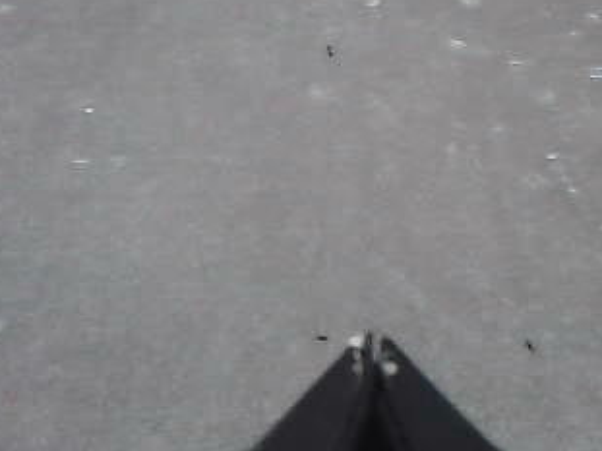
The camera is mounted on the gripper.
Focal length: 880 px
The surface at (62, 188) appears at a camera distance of 38.5 centimetres.
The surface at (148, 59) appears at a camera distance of 48.9 centimetres.
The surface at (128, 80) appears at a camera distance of 46.9 centimetres.
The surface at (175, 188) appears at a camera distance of 38.2 centimetres.
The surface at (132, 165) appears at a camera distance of 40.0 centimetres.
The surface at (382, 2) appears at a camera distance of 55.3 centimetres.
